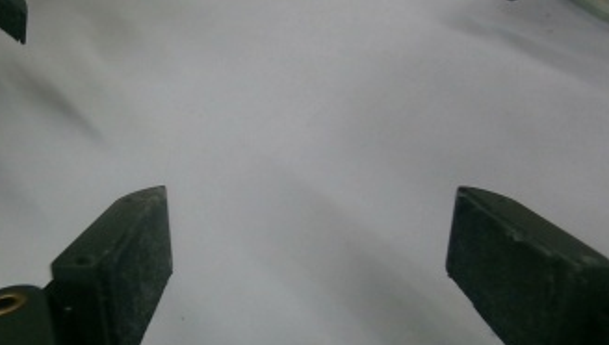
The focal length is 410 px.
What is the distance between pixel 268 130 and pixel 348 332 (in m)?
0.096

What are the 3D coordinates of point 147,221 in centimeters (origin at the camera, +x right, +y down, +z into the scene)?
(-3.2, 1.0, 8.1)

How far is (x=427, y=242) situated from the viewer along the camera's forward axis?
5.83 inches

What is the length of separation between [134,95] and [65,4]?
0.413 feet

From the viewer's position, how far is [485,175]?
15.7 centimetres

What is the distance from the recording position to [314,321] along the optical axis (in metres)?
0.140

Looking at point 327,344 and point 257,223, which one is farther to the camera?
point 257,223

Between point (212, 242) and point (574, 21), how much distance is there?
18.4 cm

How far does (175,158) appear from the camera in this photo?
19.0 cm

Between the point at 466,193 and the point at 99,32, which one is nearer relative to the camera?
the point at 466,193

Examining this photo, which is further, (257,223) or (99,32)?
(99,32)

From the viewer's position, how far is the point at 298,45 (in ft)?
0.698

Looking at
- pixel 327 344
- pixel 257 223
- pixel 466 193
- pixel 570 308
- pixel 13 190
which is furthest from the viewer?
pixel 13 190

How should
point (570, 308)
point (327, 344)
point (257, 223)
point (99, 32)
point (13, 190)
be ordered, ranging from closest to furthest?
point (570, 308) < point (327, 344) < point (257, 223) < point (13, 190) < point (99, 32)

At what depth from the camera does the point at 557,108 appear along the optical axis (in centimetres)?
16.6

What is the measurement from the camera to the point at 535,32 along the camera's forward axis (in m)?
0.188

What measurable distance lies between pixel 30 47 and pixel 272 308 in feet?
0.817

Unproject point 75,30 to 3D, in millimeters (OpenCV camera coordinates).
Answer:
(-153, -95, 263)

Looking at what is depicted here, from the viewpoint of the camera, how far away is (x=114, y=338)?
0.064 m

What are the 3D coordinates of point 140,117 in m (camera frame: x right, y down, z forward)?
(-0.087, -0.029, 0.209)

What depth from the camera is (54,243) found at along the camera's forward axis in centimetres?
17.8

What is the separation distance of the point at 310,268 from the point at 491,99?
10.3 centimetres

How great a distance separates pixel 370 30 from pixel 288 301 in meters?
0.140
